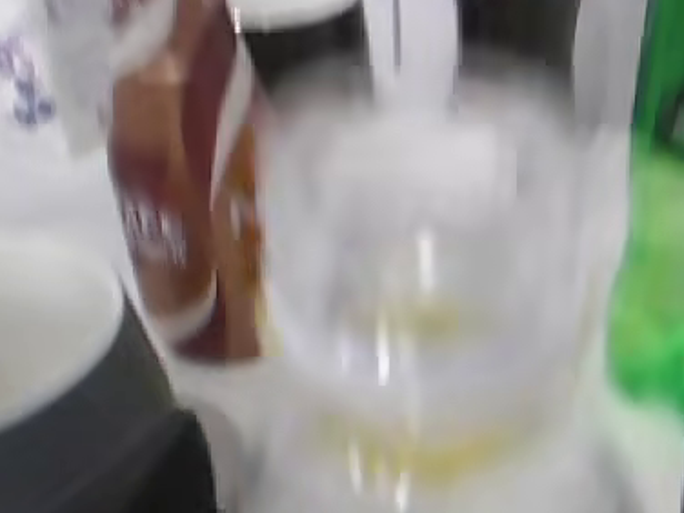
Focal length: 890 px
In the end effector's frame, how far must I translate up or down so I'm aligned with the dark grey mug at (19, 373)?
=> 4.3cm down
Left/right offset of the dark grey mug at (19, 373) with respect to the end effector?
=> 11.2cm left
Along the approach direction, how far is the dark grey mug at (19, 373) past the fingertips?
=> 11.0cm
